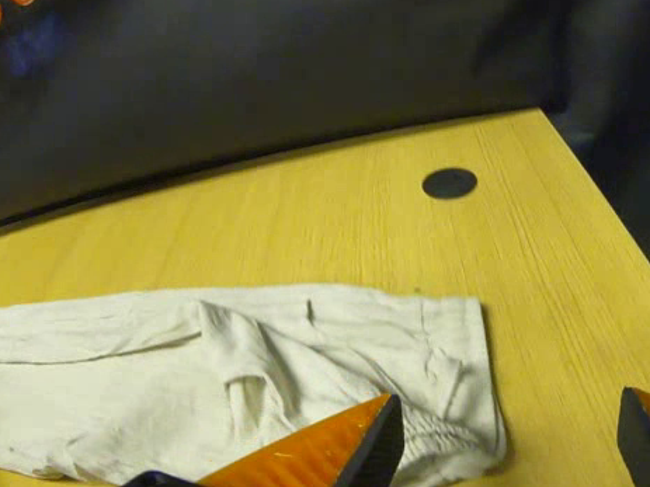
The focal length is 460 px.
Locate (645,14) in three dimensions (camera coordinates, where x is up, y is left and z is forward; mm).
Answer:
(304, -336, 350)

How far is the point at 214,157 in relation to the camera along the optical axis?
54.3 cm

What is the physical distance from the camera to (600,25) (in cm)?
37.8

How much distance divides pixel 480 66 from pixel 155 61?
36.9cm

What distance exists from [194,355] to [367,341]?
0.15 meters

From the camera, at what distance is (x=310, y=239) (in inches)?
16.55

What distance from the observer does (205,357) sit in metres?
0.34

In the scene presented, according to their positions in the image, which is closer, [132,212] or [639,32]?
[639,32]

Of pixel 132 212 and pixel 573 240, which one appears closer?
pixel 573 240

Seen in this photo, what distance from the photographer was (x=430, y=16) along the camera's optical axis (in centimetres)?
39.7

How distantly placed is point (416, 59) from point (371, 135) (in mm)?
128

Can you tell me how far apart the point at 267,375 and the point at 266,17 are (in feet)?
1.22

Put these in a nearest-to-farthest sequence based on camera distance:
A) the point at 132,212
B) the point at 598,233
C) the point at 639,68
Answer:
the point at 598,233 < the point at 639,68 < the point at 132,212

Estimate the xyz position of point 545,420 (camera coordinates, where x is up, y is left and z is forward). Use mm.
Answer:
(-122, -118, 222)

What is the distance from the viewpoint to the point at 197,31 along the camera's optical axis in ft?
1.38

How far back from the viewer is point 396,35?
41.6cm

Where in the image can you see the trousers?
(149, 376)

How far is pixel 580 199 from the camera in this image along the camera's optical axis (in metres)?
0.34
